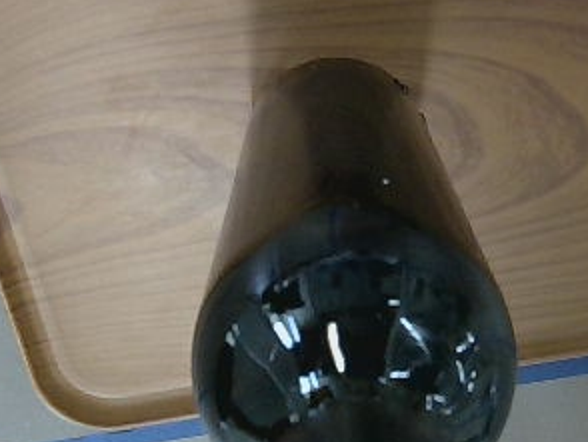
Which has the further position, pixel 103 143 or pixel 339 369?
pixel 103 143

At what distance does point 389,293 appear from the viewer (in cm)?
19.2

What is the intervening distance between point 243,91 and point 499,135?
4.06 inches

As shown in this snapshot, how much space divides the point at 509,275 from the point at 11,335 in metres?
0.216

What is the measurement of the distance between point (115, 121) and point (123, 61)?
0.080 feet

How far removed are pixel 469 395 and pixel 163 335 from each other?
0.750 feet

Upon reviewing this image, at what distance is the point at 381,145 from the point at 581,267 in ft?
0.575

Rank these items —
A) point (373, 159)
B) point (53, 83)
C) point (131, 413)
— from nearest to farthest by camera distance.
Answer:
point (373, 159) → point (53, 83) → point (131, 413)

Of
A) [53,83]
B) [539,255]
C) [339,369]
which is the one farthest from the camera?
[539,255]

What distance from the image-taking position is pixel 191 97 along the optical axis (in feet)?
1.185

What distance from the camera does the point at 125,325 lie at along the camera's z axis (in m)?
0.402

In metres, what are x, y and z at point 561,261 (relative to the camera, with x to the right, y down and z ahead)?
(0.113, 0.017, 0.393)

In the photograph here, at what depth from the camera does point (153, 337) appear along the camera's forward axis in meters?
0.404

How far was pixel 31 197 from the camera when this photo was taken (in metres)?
0.376

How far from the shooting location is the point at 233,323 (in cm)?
19.9

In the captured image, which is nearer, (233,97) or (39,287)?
(233,97)

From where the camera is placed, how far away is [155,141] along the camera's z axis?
368 millimetres

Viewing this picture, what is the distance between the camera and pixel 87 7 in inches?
13.62

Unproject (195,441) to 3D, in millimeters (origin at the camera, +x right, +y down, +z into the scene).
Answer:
(-46, 102, 429)

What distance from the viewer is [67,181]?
1.225 ft

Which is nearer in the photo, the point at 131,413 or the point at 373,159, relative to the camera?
the point at 373,159

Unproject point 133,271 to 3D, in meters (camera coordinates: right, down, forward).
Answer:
(-0.068, 0.021, 0.391)
